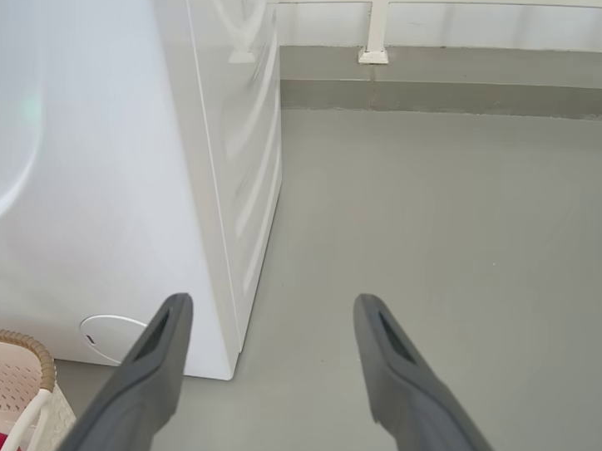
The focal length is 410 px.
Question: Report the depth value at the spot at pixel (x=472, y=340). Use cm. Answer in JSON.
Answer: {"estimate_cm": 54.7}

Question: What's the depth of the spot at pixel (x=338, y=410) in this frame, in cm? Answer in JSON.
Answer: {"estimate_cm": 46.5}

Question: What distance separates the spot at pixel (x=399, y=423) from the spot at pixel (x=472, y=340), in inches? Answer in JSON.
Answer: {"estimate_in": 20.6}

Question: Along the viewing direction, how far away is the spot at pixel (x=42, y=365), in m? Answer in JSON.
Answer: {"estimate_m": 0.338}

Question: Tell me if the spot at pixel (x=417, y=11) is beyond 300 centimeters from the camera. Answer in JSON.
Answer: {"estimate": false}

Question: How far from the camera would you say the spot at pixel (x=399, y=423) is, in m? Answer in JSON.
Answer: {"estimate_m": 0.080}

